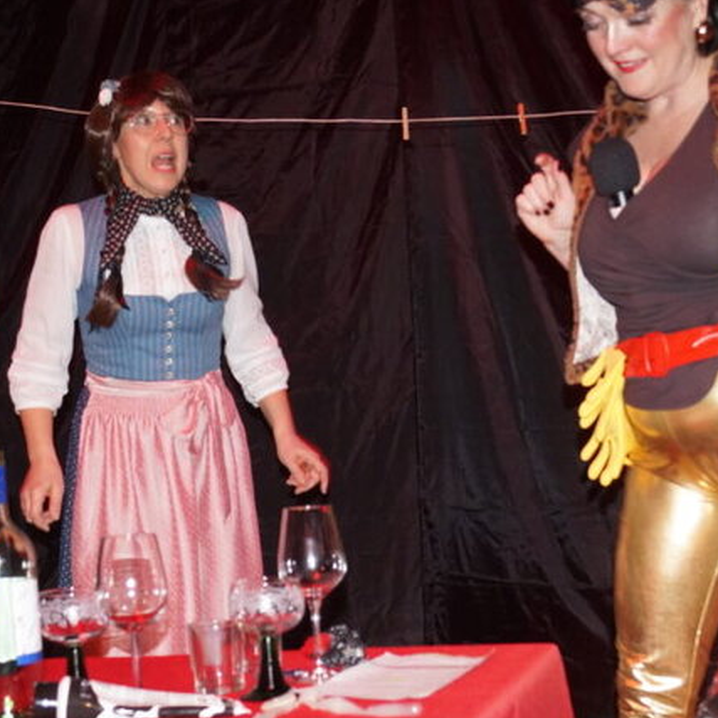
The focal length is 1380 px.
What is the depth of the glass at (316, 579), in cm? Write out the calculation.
Opposite edges: (314, 502), (314, 677)
Actual size ≈ 20.4 cm
Apparent size = 677 − 502 = 175 px
Depth = focal length × actual size / apparent size = 1380 × 20.4 / 175 = 160.9 cm
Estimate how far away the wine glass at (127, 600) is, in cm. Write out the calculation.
Opposite edges: (110, 536), (140, 686)
Actual size ≈ 17.6 cm
Apparent size = √((140 − 110)² + (686 − 536)²) = 153 px
Depth = focal length × actual size / apparent size = 1380 × 17.6 / 153 = 158.7 cm
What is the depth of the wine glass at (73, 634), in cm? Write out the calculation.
Opposite edges: (74, 588), (74, 681)
Actual size ≈ 10.7 cm
Apparent size = 681 − 588 = 93 px
Depth = focal length × actual size / apparent size = 1380 × 10.7 / 93 = 158.8 cm
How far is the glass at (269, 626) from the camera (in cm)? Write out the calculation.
Opposite edges: (262, 578), (284, 694)
Actual size ≈ 13.0 cm
Apparent size = √((284 − 262)² + (694 − 578)²) = 118 px
Depth = focal length × actual size / apparent size = 1380 × 13.0 / 118 = 152.0 cm
